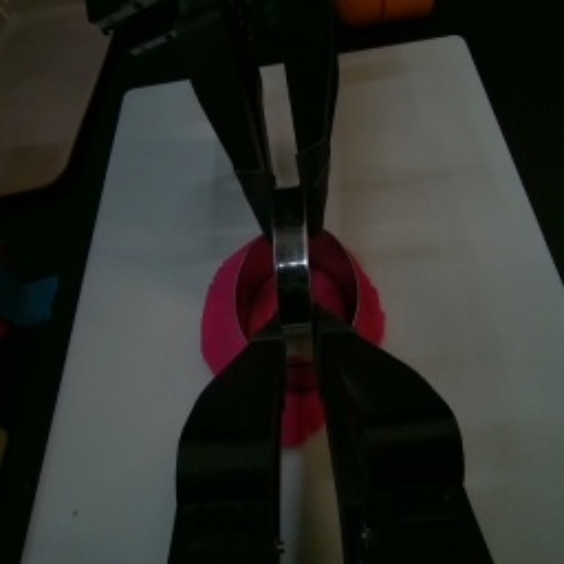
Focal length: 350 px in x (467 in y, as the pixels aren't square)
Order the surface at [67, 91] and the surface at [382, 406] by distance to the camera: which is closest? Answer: The surface at [382, 406].
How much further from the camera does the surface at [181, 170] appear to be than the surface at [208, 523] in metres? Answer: ~0.144 m.
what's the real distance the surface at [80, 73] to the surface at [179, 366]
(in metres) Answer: ~0.204 m.
